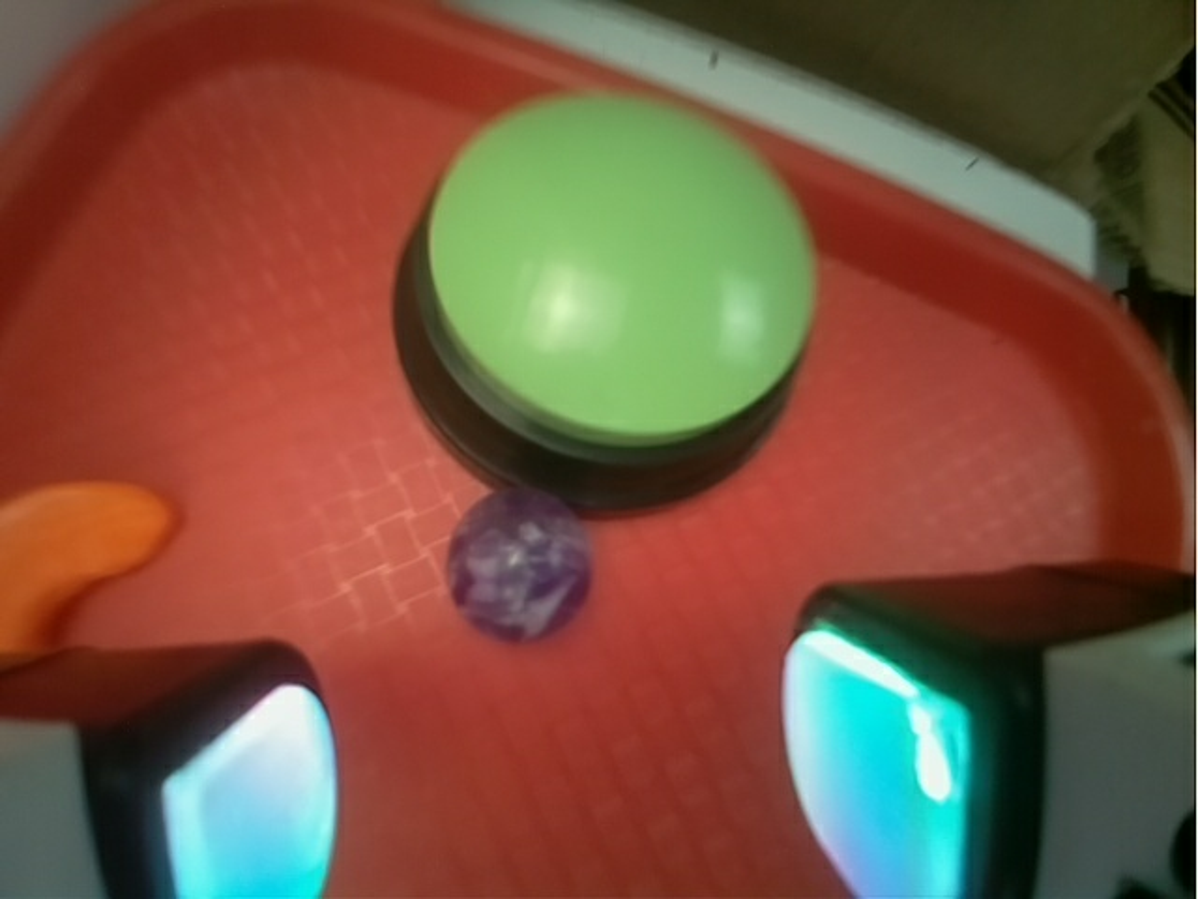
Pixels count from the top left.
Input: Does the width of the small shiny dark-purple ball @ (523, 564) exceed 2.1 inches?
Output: No
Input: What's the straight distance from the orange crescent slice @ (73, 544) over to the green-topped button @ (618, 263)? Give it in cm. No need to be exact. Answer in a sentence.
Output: Going straight from the orange crescent slice @ (73, 544) to the green-topped button @ (618, 263) covers 11 centimetres.
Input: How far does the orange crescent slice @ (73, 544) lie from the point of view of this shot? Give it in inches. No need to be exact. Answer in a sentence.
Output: The orange crescent slice @ (73, 544) has a depth from the camera of 4 inches.
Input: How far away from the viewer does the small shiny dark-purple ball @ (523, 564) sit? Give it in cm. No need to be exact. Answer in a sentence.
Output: Relative to the camera, the small shiny dark-purple ball @ (523, 564) sits at a depth of 10 centimetres.
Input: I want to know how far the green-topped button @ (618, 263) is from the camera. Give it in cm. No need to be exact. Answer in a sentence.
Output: In this image, the depth of the green-topped button @ (618, 263) is roughly 10 centimetres.
